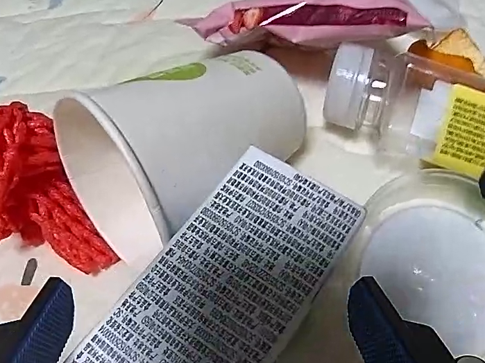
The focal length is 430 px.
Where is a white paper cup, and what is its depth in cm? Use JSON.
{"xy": [145, 148], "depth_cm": 12.4}
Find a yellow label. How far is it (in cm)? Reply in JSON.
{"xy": [484, 129], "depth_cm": 15.0}
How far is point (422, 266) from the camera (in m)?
0.166
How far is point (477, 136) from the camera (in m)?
0.152
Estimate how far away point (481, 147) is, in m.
0.153
